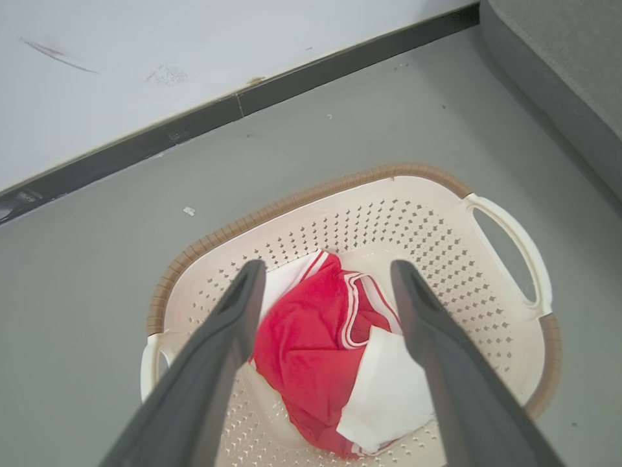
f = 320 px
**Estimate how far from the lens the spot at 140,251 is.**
0.441 m

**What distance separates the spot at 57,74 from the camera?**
0.337 m

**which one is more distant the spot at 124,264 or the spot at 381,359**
the spot at 124,264

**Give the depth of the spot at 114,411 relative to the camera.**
0.375 m

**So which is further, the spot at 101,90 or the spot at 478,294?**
the spot at 101,90

